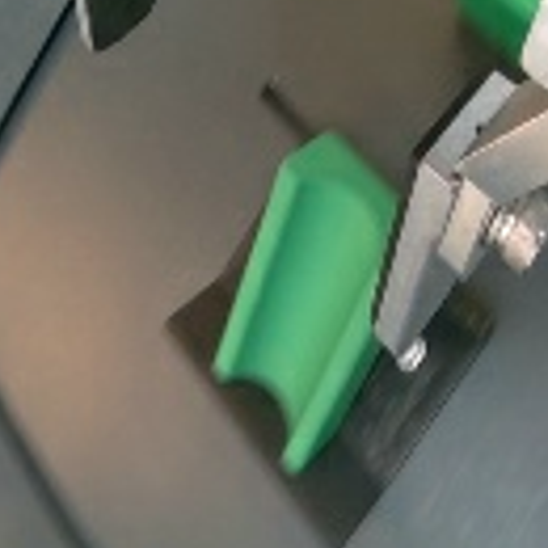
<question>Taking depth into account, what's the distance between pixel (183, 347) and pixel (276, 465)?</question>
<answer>~6.5cm</answer>
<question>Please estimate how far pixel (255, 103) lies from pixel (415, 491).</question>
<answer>They're about 17.6cm apart.</answer>
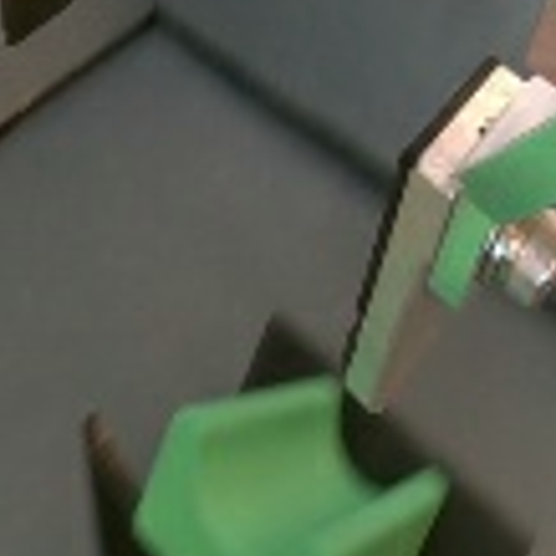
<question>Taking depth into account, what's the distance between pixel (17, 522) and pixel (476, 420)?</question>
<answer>~20.4cm</answer>
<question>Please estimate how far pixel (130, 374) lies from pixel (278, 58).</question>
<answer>They're about 18.4cm apart.</answer>
